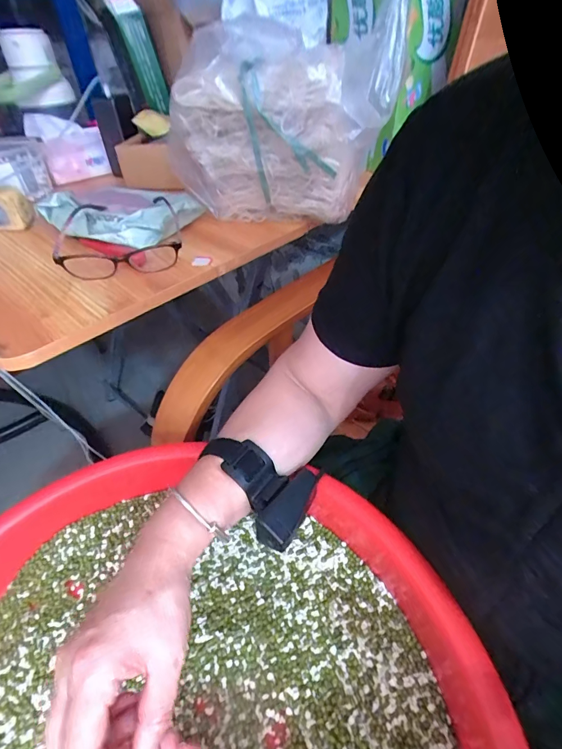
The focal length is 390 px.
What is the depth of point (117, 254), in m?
0.471
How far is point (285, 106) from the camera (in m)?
0.474
